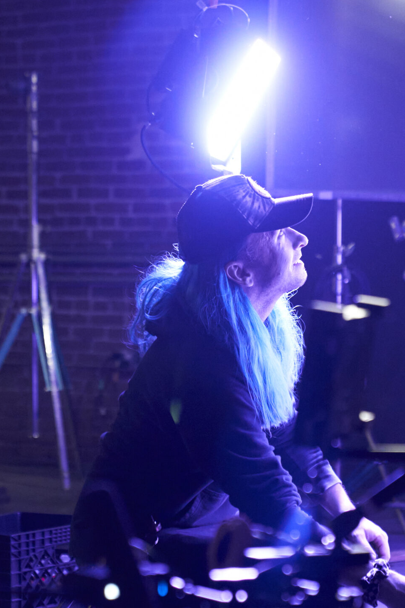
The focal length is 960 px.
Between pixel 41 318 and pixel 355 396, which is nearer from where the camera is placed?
pixel 355 396

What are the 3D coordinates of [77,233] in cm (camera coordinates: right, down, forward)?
(-69, -39, 539)

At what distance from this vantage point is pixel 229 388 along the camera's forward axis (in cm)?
152

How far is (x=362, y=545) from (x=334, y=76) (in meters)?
2.55

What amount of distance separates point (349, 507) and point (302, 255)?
3110 millimetres

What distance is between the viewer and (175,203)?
521 centimetres

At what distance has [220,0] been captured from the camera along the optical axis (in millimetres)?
5028

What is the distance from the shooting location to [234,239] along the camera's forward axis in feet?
5.70

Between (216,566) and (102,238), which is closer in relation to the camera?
(216,566)

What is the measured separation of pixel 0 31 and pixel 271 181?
3.04 meters

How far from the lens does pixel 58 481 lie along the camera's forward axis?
4.88 meters

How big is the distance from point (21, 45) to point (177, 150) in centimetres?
114

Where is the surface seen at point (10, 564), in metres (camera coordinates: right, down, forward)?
(-0.46, 0.62, 2.32)

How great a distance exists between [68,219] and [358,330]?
4755 millimetres

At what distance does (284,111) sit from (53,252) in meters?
2.44

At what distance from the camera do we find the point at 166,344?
1.66 metres

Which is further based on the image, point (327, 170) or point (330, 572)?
point (327, 170)

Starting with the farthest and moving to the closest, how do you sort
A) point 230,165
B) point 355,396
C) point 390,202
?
point 390,202, point 230,165, point 355,396

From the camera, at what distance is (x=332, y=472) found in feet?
5.87

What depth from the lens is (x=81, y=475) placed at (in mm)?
5019

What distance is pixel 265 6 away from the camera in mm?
5028

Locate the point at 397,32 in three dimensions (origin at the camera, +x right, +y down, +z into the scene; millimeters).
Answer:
(742, -1034, 3648)

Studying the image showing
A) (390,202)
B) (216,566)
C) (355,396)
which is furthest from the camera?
(390,202)
